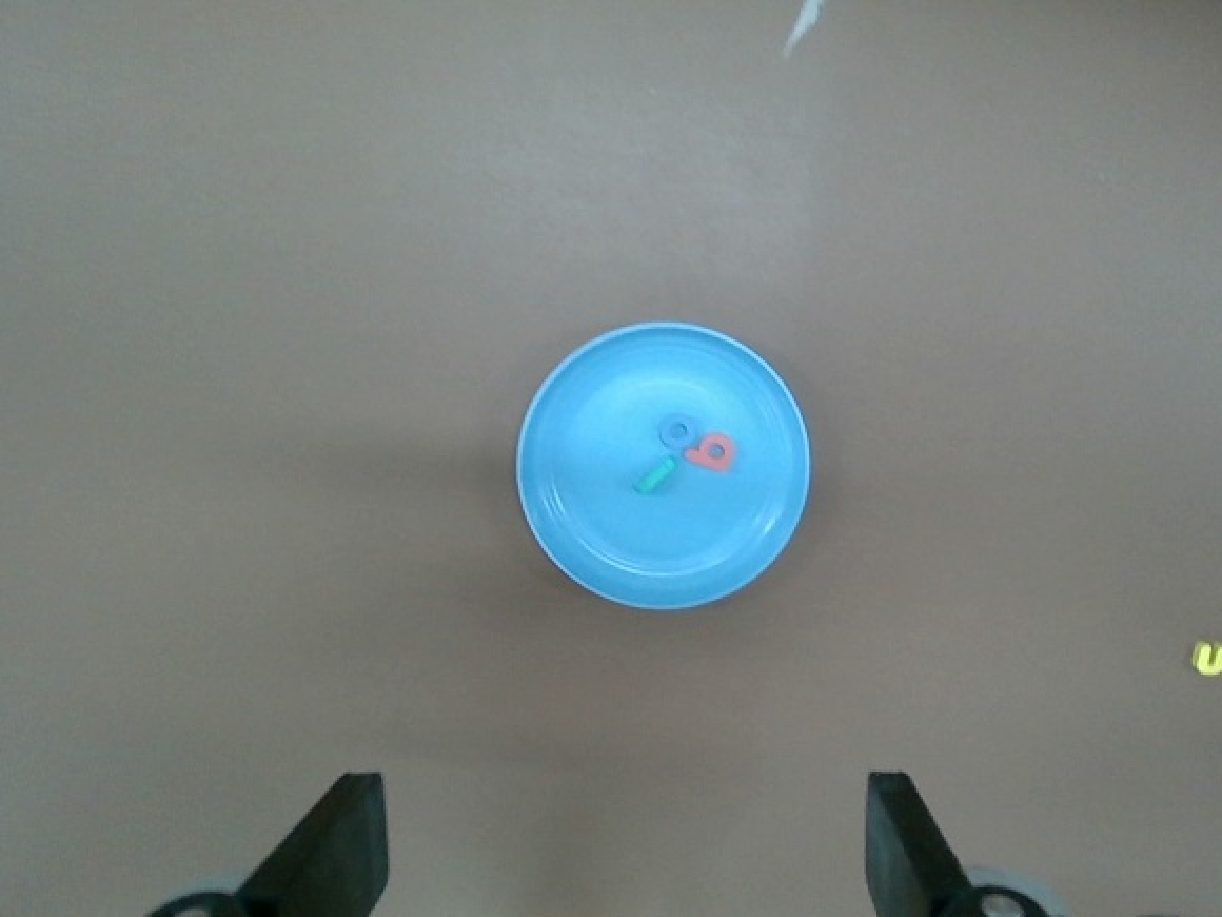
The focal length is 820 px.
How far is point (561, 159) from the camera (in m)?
0.53
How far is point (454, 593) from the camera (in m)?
0.58
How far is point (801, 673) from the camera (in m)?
0.62
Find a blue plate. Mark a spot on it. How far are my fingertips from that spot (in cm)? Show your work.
Where the fingertips would meet: pixel (629, 790), depth ≈ 16.4 cm
Blue plate: pixel (662, 460), depth ≈ 56.9 cm
Ahead = object depth − fingertip depth = 56.9 − 16.4 = 40.5 cm
Right of the fingertips ≈ -0.2 cm
Down from the fingertips ≈ -7.7 cm
Total distance = √(ahead² + right² + down²) = √(40.5² + (-0.2)² + (-7.7)²) = 41.2 cm
